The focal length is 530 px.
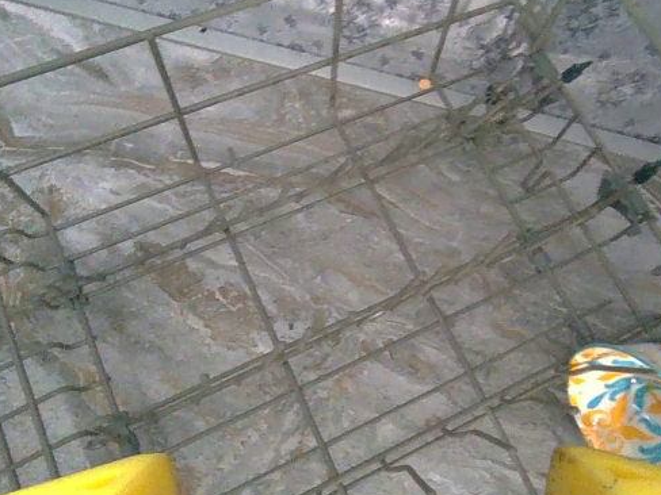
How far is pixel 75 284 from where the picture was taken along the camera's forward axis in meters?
0.398

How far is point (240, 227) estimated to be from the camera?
0.420 metres

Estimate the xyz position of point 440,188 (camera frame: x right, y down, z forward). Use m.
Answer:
(0.092, -0.049, 0.439)

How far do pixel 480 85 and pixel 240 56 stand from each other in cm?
21.8

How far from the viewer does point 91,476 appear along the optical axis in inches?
3.21

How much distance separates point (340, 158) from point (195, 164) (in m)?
0.118

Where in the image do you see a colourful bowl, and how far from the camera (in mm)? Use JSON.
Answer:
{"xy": [660, 411], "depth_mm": 324}

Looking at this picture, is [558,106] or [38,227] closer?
[38,227]

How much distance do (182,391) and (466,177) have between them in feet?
0.920

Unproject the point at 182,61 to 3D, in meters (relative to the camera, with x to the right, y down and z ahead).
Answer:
(-0.129, -0.162, 0.476)

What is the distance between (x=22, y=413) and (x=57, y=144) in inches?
8.35

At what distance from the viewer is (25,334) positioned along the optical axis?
0.384m

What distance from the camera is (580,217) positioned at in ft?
1.305

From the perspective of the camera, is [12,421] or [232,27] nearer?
[12,421]

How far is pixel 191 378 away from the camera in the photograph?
1.235 ft

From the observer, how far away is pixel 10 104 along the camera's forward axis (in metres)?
0.453

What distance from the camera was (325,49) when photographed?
495 millimetres

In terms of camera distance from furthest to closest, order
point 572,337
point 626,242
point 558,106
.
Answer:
point 558,106
point 626,242
point 572,337
